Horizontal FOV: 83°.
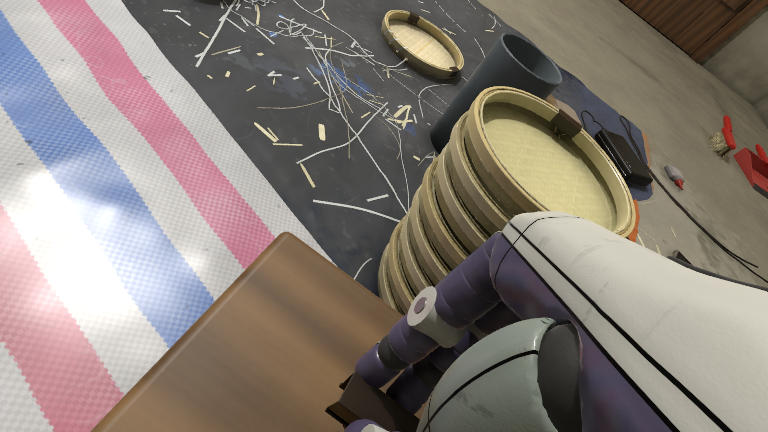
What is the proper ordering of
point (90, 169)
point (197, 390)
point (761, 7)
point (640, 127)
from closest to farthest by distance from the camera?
1. point (197, 390)
2. point (90, 169)
3. point (640, 127)
4. point (761, 7)

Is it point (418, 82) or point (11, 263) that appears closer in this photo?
point (11, 263)

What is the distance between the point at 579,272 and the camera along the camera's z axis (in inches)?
3.34

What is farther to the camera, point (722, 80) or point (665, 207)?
point (722, 80)

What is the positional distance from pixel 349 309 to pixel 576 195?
298mm

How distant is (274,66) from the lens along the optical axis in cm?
64.3

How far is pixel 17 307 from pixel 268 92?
15.15 inches

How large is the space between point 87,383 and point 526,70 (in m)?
0.578

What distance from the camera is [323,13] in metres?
0.808

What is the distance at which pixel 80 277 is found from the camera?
35.3 cm

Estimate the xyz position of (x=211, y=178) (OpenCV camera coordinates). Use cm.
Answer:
(-18.7, -4.1, 47.1)

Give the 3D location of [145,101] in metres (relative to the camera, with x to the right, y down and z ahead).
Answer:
(-0.269, -0.129, 0.489)

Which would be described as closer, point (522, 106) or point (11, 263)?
point (11, 263)

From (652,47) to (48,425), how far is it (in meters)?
2.748

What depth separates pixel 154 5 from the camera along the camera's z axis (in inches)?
23.49

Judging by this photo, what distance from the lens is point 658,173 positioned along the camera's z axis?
1.157 metres

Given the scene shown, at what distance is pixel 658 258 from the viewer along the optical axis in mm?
84

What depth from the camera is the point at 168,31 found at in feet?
1.899

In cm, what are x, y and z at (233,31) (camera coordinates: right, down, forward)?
(-22.4, -27.5, 64.6)

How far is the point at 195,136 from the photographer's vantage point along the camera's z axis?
49.3 centimetres

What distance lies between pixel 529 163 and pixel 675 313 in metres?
0.391

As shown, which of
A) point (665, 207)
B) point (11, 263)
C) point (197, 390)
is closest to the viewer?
point (197, 390)

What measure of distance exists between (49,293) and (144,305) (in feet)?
0.218
